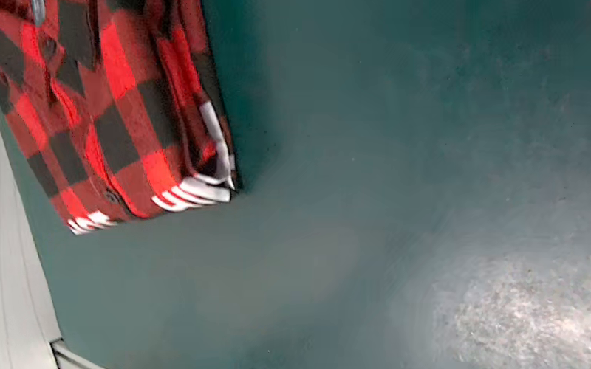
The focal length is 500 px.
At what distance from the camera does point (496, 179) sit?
0.206 meters

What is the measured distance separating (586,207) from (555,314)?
46mm

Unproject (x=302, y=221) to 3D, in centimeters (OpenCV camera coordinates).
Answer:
(0.6, 2.2, 30.1)

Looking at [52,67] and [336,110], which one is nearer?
[336,110]

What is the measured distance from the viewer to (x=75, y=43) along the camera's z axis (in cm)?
36.5

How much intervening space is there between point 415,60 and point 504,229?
3.20 inches

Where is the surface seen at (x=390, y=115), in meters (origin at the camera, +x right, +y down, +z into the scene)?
(0.047, -0.030, 0.243)

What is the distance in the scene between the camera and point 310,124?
28.2cm

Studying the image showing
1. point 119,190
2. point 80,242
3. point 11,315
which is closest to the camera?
point 119,190

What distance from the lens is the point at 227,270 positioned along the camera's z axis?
371mm

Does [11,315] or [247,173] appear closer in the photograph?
[247,173]

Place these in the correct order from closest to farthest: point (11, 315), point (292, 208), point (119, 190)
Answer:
1. point (292, 208)
2. point (119, 190)
3. point (11, 315)

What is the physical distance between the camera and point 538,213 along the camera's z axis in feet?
0.638

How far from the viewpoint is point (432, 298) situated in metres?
0.240

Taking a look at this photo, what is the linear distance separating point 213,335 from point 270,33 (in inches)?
8.91

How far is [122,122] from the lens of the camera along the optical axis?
0.355m

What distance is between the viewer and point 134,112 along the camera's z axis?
1.105 ft

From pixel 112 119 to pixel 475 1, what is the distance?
9.90 inches

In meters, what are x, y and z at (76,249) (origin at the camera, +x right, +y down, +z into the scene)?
(-0.230, 0.070, 0.573)

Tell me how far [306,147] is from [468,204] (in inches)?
4.07

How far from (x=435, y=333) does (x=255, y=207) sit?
0.474ft

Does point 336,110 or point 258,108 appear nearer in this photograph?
point 336,110

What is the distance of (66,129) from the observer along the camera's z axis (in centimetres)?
43.5
